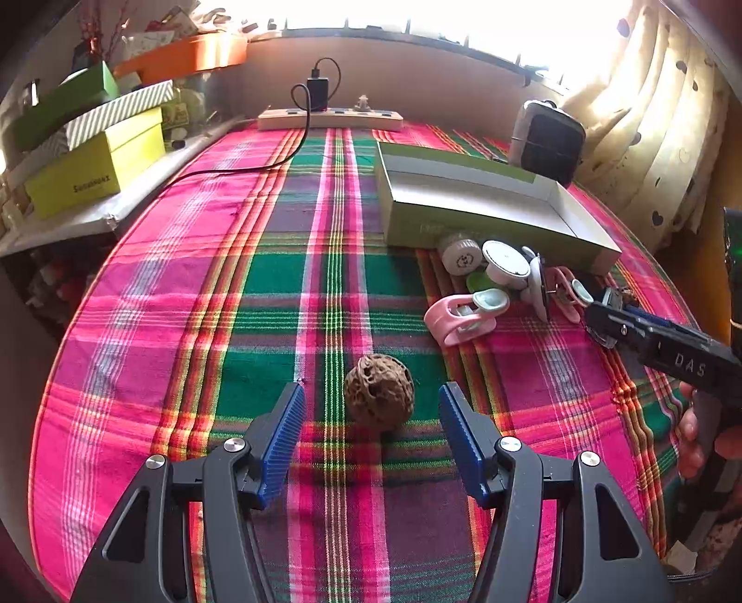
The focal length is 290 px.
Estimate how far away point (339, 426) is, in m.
0.12
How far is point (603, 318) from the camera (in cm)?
14.3
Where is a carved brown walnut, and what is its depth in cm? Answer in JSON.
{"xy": [379, 391], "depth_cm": 10.5}
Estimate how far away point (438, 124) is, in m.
0.56
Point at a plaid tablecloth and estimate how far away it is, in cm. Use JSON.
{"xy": [186, 301], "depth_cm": 14.9}
